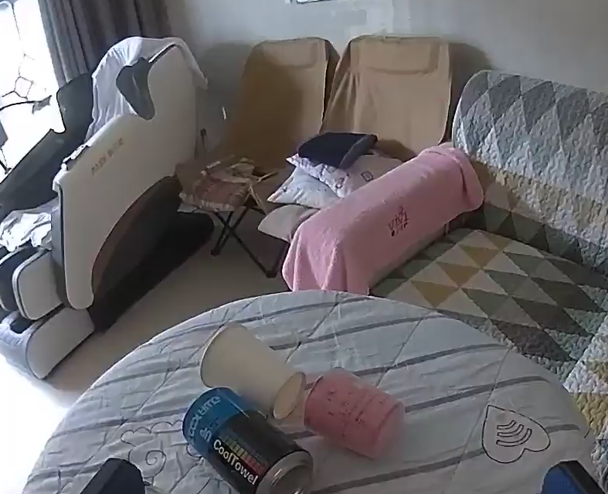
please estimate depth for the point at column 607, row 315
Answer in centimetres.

approx. 95.7 cm

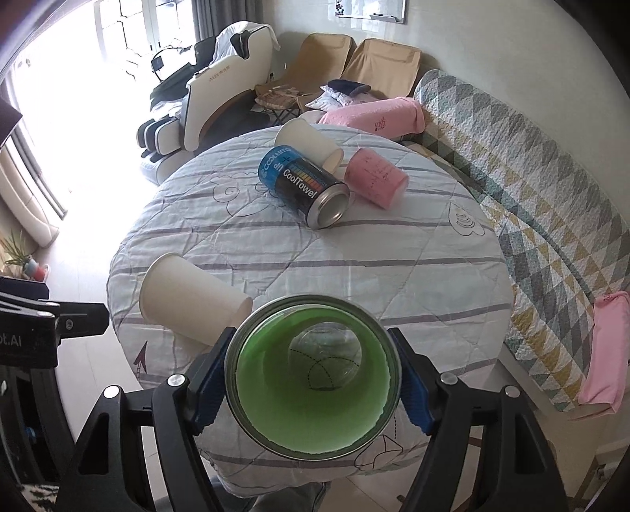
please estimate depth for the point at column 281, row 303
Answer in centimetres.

approx. 9.3 cm

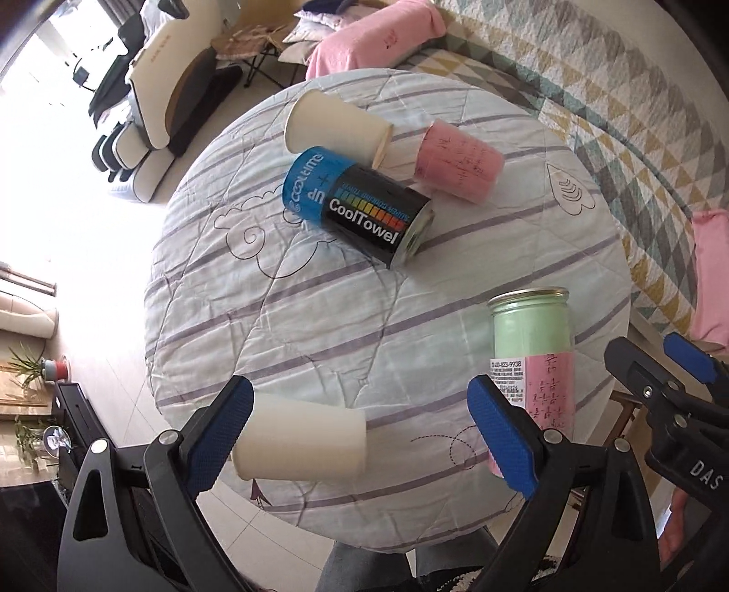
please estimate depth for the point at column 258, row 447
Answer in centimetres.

approx. 15.2 cm

